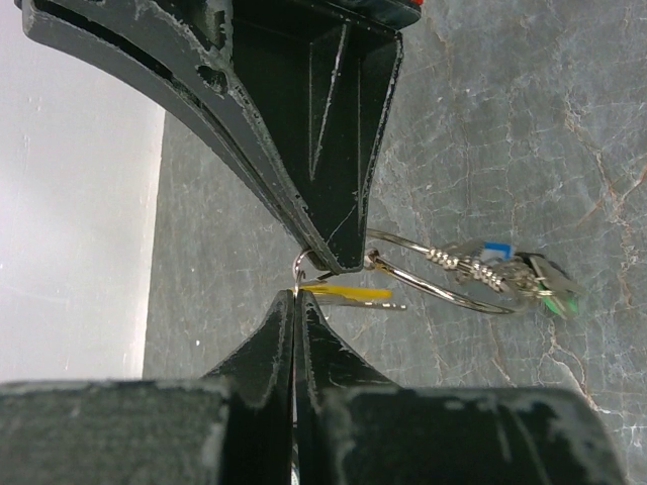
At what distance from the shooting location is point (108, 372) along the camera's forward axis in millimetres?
650

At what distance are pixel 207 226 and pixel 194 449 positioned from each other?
1.861 ft

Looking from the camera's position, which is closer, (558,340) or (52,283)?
(558,340)

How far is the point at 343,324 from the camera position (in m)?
0.408

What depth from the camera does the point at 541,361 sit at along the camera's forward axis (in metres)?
0.294

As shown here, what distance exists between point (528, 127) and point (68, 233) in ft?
1.961

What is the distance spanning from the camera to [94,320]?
0.636 m

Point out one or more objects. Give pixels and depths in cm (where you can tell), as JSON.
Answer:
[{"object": "large silver keyring", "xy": [444, 283]}, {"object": "yellow tag", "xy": [355, 293]}, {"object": "grey table", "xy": [593, 152], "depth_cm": 28.7}]

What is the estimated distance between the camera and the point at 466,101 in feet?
1.147

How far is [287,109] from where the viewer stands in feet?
0.433

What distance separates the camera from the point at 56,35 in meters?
0.109

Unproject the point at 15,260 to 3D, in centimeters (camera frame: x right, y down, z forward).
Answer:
(-41.4, 2.4, 56.3)

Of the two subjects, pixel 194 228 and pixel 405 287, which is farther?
pixel 194 228

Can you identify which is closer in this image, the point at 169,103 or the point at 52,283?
the point at 169,103

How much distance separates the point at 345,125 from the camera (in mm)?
146

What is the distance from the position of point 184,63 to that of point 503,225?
0.887 feet

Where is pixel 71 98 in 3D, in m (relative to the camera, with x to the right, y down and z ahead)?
(-0.370, -0.211, 0.619)

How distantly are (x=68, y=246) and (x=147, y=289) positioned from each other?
131 millimetres
